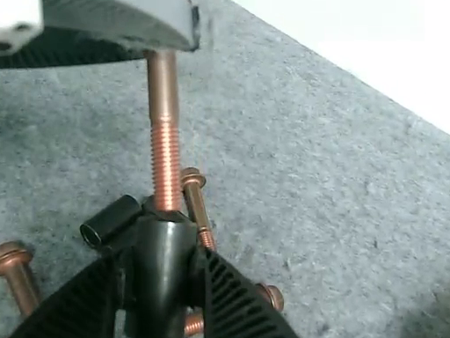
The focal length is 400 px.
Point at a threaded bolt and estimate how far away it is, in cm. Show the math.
Pixel: (163, 139)
Opposite edges: (161, 51), (168, 210)
Span in the image = √((168 - 161)² + (210 - 51)²) = 159 px
True span ≈ 4.9 cm
Depth = focal length · true span / span in the image = 400 · 4.9 / 159 = 12.3 cm
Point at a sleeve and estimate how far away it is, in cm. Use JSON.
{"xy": [152, 299], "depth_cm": 11.7}
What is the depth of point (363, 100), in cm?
40.9
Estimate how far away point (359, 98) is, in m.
0.410
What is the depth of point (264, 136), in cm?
32.8
